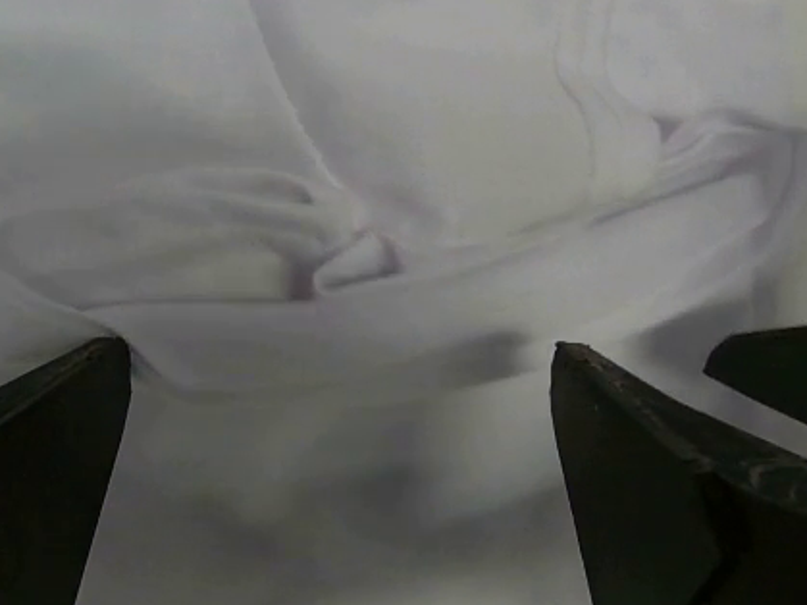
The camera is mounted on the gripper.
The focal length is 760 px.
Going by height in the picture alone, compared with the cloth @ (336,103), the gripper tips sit lower.
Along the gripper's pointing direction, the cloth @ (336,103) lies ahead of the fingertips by 2.5 inches.
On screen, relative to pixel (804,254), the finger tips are lower.
